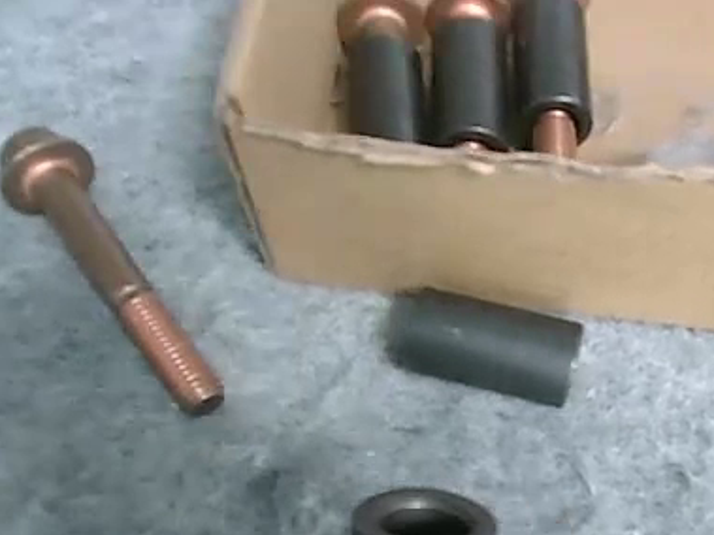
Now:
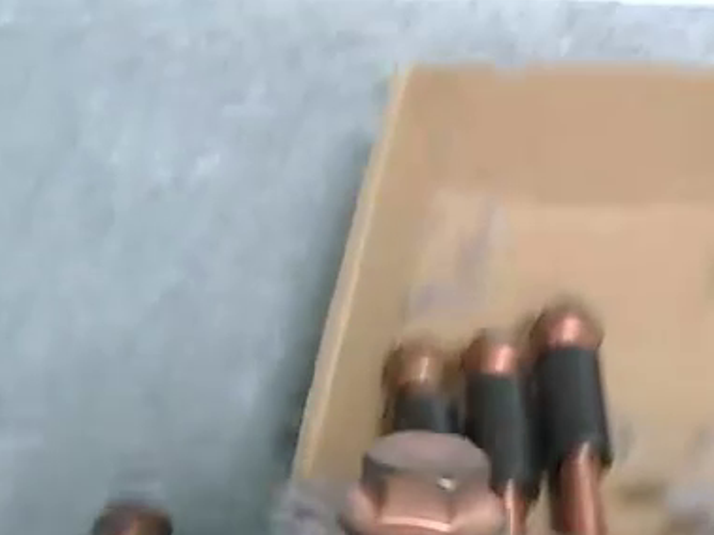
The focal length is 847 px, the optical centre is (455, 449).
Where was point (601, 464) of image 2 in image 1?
[577, 131]
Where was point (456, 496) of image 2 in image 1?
moved
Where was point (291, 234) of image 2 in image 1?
out of view
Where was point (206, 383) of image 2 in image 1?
[131, 28]
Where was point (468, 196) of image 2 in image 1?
out of view
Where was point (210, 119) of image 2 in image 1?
out of view
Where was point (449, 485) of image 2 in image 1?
moved
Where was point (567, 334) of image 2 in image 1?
out of view
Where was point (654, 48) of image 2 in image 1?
out of view
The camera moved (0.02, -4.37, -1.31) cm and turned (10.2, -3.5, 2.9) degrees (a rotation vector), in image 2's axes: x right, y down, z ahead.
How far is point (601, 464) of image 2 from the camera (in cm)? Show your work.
In image 1: (577, 131)
Lens distortion: small
With the camera's turn undone = (577, 131) rotated by (-10.2, 3.5, -2.9) degrees = (611, 285)
Parallax in y = 285 - 464 = -179 px
Pixels from centre = 285 - 449 = -164 px
Depth = (focal length * move down - pixels from centre * move ahead) / parallax = (847 * (-4.37) - (-164) * (-1.31)) / (-179) = (-3701.39 - 214.84) / (-179) = -3916.23 / (-179) = 21.9 cm
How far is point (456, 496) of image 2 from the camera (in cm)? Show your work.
In image 1: it moved, so can't triangulate
Depth by eye ≈ 10.1 cm
